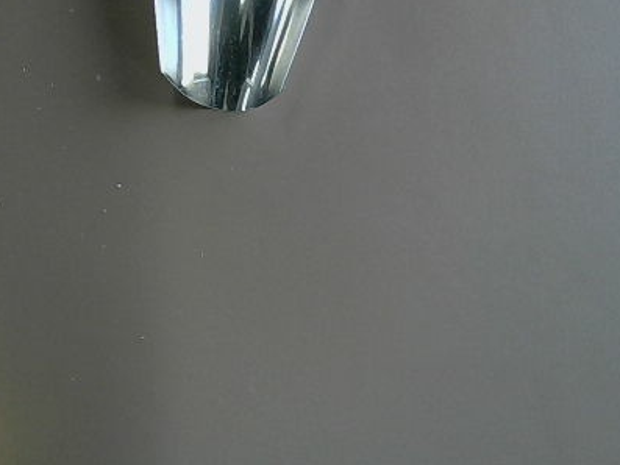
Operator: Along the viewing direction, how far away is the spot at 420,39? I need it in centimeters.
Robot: 40.5 centimetres
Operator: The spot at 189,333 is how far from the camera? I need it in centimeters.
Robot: 40.8 centimetres
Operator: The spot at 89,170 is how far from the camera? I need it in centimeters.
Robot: 40.5 centimetres
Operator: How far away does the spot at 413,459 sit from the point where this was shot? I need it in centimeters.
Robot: 41.1 centimetres
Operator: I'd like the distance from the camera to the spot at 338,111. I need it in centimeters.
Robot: 40.6 centimetres
